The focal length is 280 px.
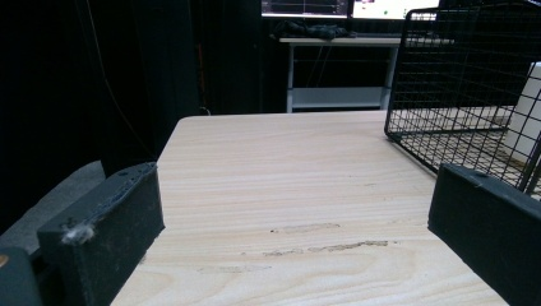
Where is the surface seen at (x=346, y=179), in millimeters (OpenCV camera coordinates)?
(83, 28, 304)

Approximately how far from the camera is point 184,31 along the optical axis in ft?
3.962

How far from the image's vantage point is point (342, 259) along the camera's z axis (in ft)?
0.644

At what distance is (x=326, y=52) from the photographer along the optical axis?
189.8 cm

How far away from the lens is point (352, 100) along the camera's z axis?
1.788m

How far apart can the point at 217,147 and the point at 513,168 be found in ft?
1.205

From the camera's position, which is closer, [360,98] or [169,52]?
[169,52]

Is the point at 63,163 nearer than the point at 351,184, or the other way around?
the point at 351,184

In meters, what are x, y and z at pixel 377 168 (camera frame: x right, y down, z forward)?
(0.125, 0.018, 0.325)

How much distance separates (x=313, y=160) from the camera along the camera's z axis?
13.72 inches

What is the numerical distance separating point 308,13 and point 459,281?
1936 mm

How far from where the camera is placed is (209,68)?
1795 mm

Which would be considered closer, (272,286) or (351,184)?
(272,286)

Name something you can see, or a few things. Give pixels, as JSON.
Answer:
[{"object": "basket", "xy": [461, 77]}]

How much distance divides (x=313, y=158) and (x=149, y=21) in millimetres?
1157

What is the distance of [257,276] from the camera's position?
18.3 cm

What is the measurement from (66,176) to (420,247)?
5.848ft

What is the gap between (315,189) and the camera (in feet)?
0.932
